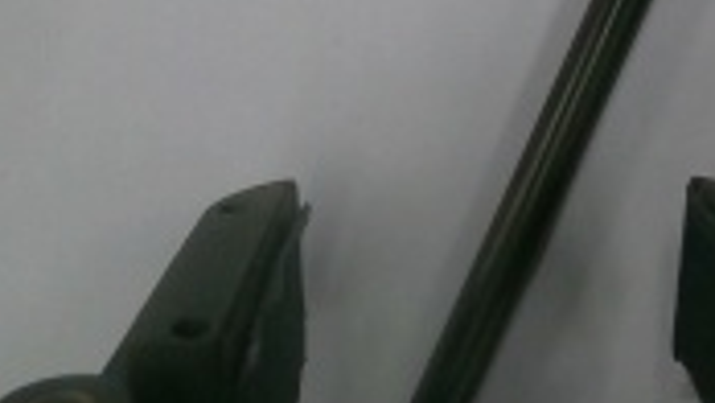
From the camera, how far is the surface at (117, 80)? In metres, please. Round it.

0.12 metres

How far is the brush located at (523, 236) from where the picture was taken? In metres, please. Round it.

0.12 metres

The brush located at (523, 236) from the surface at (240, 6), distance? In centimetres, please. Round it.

5 centimetres

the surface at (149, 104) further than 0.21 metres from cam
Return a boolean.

False

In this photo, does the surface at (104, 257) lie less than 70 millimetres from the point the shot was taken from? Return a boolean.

False

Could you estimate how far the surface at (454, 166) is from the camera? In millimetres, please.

121 millimetres

